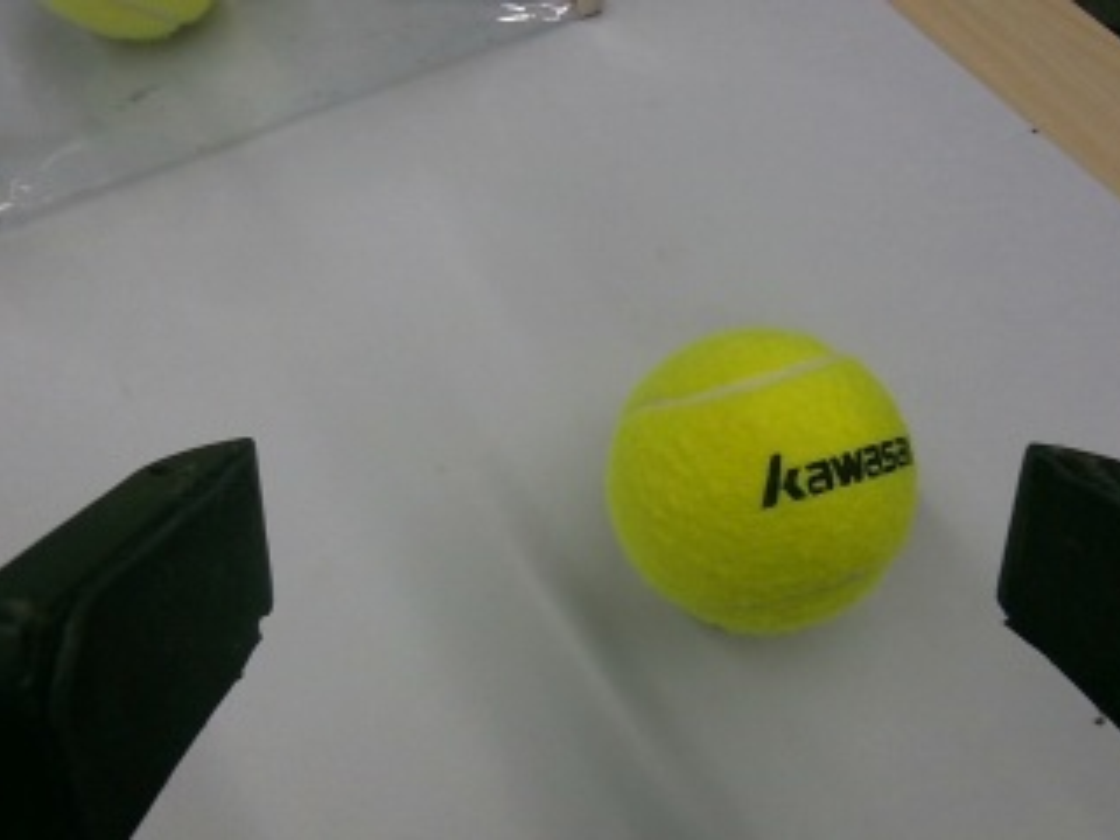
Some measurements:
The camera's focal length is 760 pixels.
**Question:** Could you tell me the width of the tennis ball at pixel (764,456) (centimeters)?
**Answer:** 6.1 centimeters

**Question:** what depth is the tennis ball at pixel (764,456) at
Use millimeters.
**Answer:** Roughly 139 millimeters.

